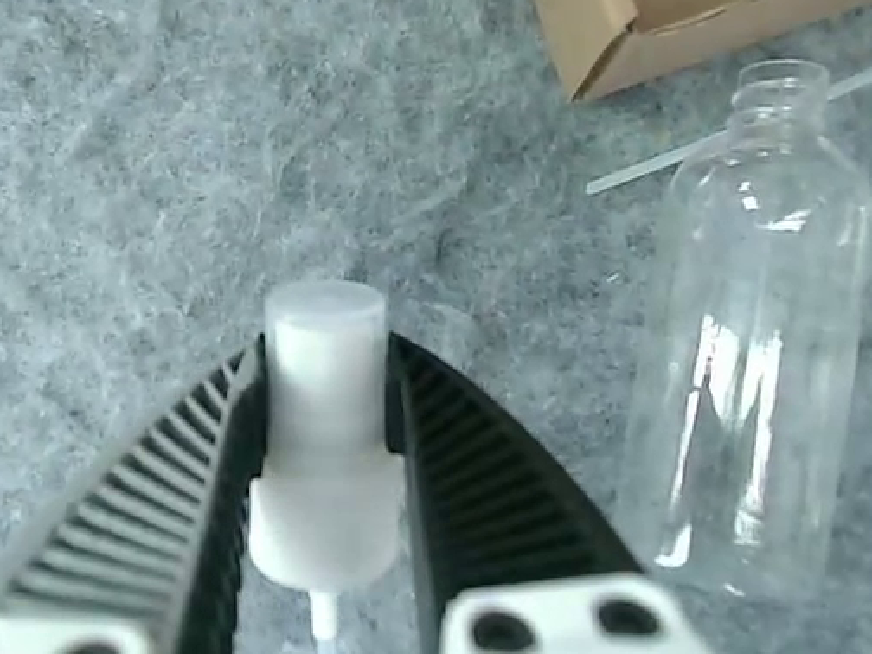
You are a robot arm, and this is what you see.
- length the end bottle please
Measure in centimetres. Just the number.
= 12.7
